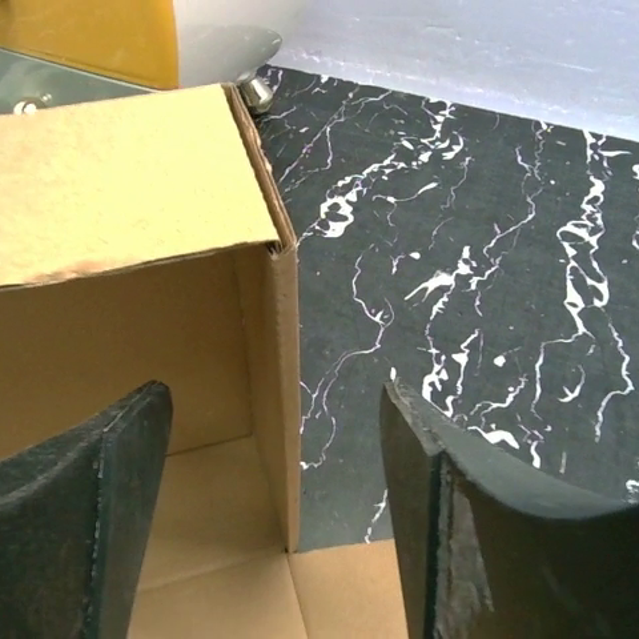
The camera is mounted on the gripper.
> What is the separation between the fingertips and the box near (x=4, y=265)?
0.071 m
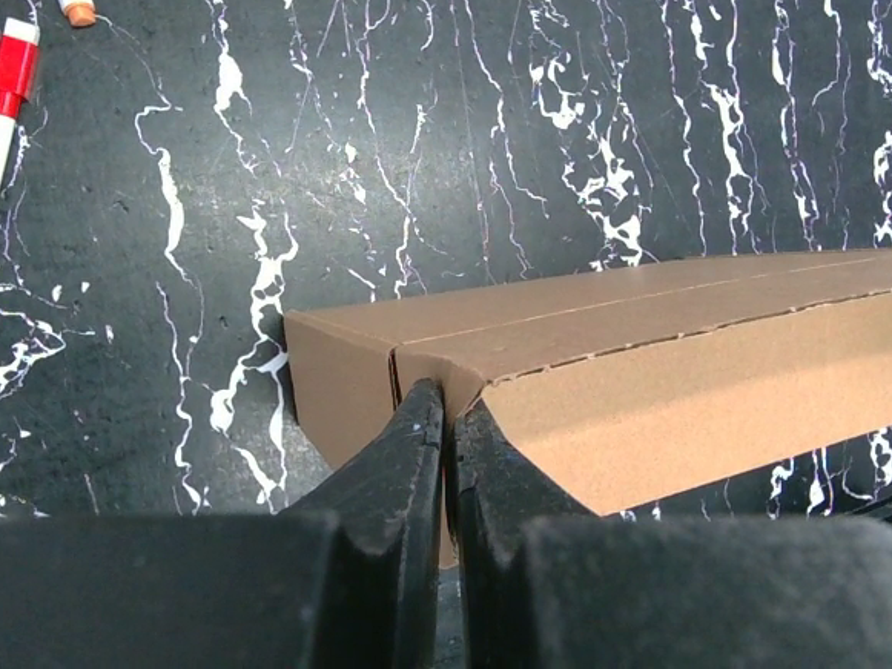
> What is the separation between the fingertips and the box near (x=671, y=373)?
0.080 m
